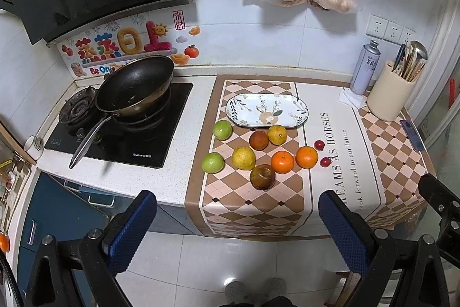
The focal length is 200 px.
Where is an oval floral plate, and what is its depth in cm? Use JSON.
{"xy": [248, 110], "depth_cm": 67.2}
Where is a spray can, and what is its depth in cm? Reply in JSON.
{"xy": [370, 54], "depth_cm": 58.0}
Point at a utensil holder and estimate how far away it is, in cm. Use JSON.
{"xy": [389, 94], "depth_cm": 55.0}
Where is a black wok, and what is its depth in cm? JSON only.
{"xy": [130, 91], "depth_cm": 68.6}
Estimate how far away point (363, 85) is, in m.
0.68
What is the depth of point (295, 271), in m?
0.93
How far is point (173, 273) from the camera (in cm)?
94.2
